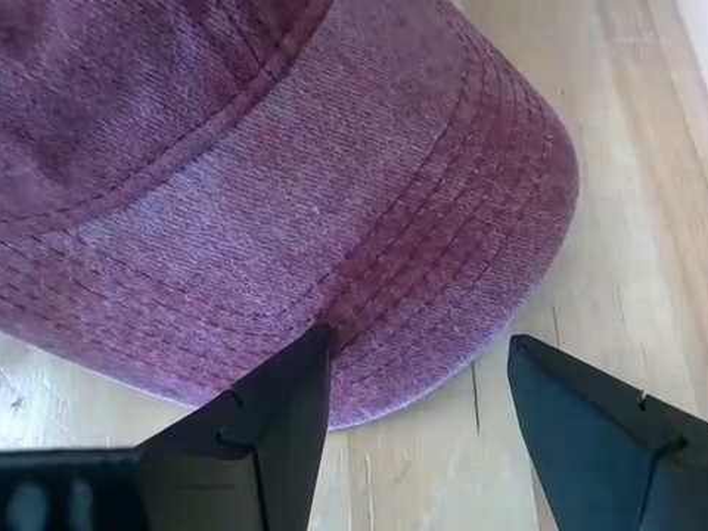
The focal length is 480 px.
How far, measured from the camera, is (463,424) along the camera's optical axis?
11.5 centimetres

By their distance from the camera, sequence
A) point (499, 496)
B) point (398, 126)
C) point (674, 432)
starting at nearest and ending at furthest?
point (674, 432) → point (499, 496) → point (398, 126)

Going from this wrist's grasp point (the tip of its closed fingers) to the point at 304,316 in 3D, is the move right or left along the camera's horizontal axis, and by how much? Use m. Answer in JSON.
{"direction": "left", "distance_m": 0.029}

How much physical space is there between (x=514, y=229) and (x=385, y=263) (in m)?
0.04

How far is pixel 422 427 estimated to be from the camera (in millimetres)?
116

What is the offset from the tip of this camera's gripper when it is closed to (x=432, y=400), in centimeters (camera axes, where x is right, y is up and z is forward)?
(0.4, -1.4, 1.1)

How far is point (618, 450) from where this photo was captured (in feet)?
0.21

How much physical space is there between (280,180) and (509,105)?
0.07m

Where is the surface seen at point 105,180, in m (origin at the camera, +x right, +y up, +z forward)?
(-0.067, 0.023, 0.132)

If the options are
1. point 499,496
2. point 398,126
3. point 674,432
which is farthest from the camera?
point 398,126

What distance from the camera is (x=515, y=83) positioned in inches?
5.30

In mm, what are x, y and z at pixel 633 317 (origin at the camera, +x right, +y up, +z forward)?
(70, -13, 114)

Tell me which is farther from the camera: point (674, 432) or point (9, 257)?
point (9, 257)

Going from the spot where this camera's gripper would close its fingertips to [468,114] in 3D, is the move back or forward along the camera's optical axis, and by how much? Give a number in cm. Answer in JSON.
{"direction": "forward", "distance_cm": 2.2}

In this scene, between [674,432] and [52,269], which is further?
[52,269]

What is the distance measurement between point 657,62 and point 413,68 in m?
0.07

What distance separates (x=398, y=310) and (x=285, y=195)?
0.141ft

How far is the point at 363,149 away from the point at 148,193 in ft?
0.19

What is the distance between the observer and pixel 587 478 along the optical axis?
0.07m

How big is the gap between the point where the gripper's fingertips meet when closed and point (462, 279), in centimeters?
2.5

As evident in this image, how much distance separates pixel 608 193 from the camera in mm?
124

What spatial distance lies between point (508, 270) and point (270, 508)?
0.08 metres

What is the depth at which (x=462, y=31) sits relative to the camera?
0.456 feet

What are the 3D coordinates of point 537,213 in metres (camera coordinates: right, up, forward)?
(0.049, 0.014, 0.124)

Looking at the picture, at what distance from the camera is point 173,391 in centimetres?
12.4

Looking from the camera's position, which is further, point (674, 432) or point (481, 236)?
point (481, 236)

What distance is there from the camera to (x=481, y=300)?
0.397ft
